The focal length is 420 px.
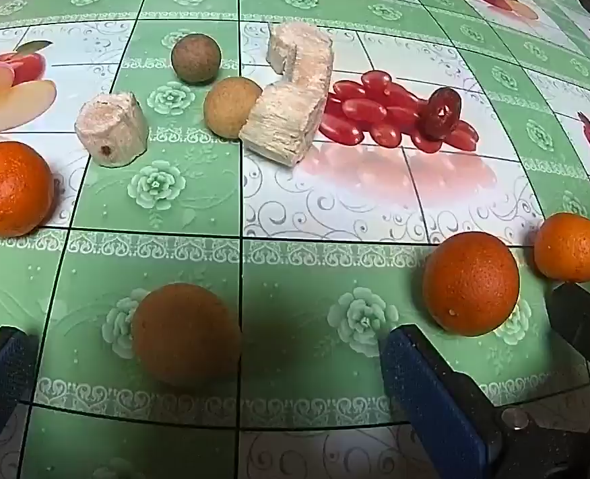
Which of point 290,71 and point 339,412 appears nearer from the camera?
point 339,412

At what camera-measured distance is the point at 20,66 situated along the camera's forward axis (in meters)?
0.164

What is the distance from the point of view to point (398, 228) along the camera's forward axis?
0.146 metres

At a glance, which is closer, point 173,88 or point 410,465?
point 410,465

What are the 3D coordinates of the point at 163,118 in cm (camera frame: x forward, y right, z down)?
(15.7, -5.2, -4.9)

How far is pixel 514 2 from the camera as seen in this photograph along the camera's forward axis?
32.9cm

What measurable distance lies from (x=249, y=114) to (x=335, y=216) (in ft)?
0.153

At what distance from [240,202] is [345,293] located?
0.047 m

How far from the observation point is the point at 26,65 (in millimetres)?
164

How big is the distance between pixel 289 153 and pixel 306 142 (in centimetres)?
1.3

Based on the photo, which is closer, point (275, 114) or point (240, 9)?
point (275, 114)

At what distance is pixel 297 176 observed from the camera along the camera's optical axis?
15.1cm

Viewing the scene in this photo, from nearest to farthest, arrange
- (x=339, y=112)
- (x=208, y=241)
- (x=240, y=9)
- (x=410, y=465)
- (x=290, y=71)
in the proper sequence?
(x=410, y=465) < (x=208, y=241) < (x=290, y=71) < (x=339, y=112) < (x=240, y=9)

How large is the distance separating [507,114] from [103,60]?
214 mm

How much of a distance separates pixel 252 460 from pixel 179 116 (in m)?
0.130

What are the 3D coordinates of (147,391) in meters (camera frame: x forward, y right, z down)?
(0.102, -0.038, 0.042)

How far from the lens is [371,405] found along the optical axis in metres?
0.111

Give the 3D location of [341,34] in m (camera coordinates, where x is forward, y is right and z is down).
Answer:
(0.213, 0.030, -0.113)

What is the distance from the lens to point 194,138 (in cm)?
15.3

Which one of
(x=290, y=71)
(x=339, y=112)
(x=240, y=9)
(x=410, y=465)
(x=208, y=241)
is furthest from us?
(x=240, y=9)

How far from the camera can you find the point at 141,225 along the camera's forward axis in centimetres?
12.9

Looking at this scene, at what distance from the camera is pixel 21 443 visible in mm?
84

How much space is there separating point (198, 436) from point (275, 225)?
7.1 cm
